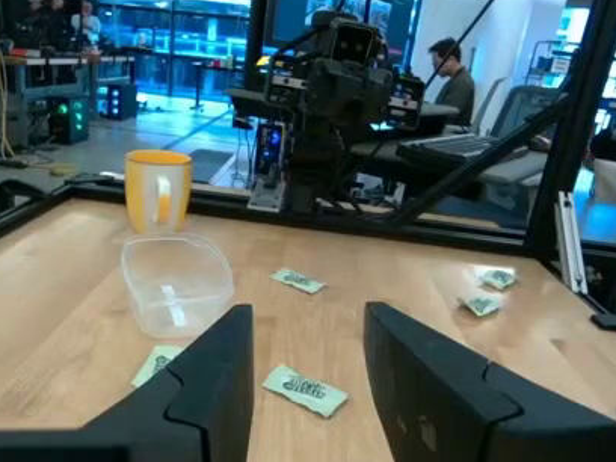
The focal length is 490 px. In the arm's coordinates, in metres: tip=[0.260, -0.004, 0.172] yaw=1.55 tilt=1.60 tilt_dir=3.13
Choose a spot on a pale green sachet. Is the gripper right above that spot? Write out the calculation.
Pale green sachet: at (305, 391)
Spot straight below the gripper: below the picture
Error right in the picture ≈ 0.043 m
Error up in the picture ≈ 0.219 m
Picture right, in the arm's axes = (cos(yaw), sin(yaw)) = (cos(1.55), sin(1.55)) = (0.021, 1.000)
Picture up, in the arm's axes = (-sin(yaw), cos(yaw)) = (-1.000, 0.021)
Move = error right × picture right + error up × picture up = 0.043 × (0.021, 1.000) + 0.219 × (-1.000, 0.021) = (-0.218, 0.048) m
Target = tip + move = (0.260, -0.004) + (-0.218, 0.048) = (0.042, 0.044) m
Length of the move = √((-0.218)² + 0.048²) = 0.223 m
Lined up (within 0.02 m)? 0.223 ≥ 0.02, so no
